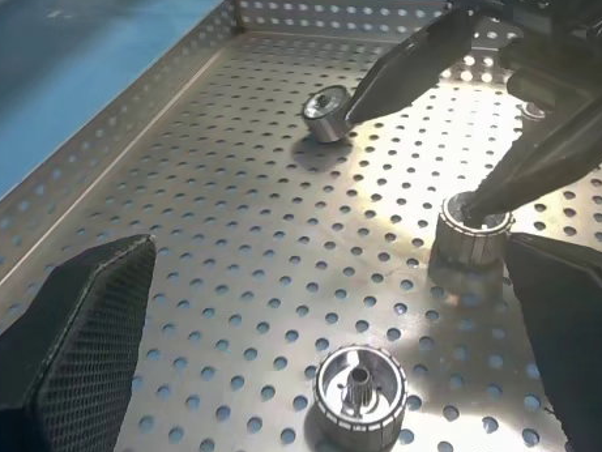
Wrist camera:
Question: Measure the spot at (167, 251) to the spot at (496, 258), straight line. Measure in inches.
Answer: 6.9

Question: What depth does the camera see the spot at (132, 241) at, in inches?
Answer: 3.6

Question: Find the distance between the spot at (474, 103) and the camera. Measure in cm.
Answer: 36.5

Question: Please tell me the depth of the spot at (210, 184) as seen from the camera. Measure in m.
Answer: 0.329

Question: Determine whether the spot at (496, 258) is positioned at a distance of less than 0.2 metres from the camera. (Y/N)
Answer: N

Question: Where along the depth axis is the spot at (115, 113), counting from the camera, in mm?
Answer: 353

